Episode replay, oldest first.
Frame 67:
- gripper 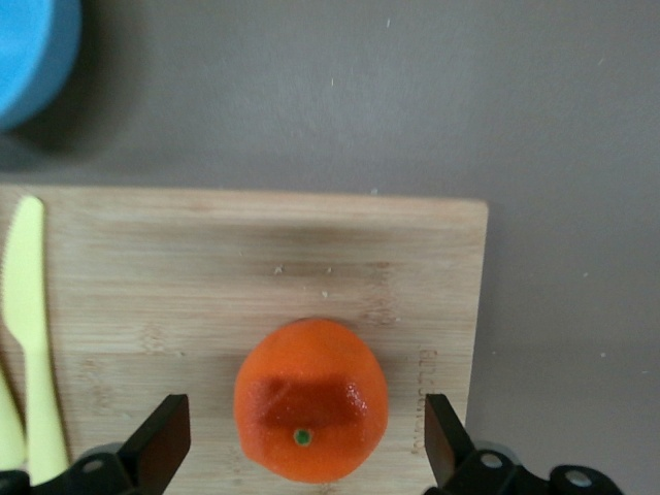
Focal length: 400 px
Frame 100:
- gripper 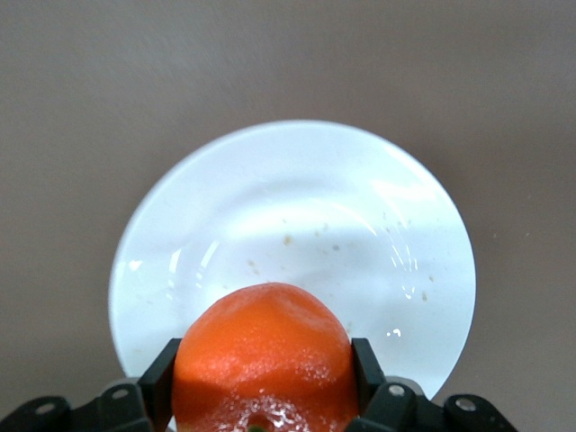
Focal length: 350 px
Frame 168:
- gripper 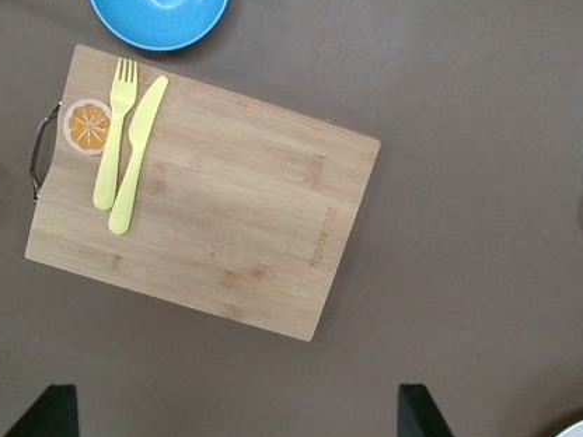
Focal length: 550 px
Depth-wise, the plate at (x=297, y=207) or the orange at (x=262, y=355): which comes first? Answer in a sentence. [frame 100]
The nearer one is the orange.
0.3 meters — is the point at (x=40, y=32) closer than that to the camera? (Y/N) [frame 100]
Y
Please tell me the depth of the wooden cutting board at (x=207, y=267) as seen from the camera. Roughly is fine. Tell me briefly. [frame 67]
About 0.21 meters from the camera.
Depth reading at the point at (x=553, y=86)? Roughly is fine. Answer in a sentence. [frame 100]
It's about 0.24 meters away.
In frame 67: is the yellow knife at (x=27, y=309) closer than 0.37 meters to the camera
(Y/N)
Y
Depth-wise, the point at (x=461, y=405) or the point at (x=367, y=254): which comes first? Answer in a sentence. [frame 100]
The point at (x=461, y=405) is nearer the lens.
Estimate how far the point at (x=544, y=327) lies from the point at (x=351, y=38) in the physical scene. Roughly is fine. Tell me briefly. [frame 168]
Estimated: 0.40 meters.
